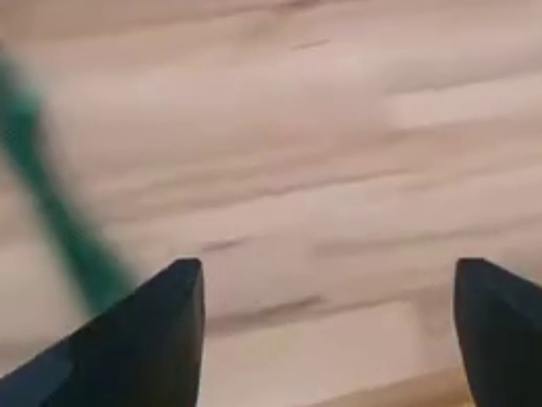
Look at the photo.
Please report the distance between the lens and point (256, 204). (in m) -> 0.378m.
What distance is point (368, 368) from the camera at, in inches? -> Close to 14.5in.
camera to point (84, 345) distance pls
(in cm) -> Somewhere near 7.4cm.
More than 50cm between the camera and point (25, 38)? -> nope
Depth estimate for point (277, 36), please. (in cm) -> About 40.4cm.
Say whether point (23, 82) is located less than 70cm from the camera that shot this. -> yep
